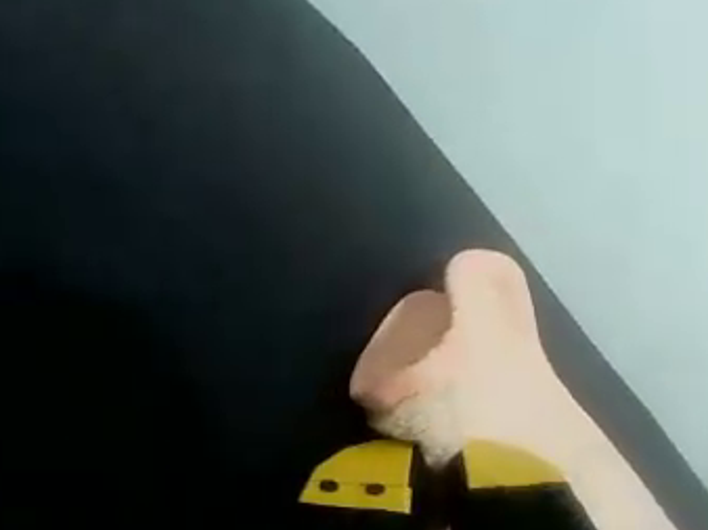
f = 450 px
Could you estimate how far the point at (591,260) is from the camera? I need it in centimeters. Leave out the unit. 50.0
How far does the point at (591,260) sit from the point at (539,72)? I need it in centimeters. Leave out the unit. 24.6
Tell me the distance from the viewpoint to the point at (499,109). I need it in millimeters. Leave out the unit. 490
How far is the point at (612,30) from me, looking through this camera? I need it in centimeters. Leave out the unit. 40.6
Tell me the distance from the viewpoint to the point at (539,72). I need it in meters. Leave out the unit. 0.457
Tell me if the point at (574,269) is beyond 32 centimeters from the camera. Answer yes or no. Yes.
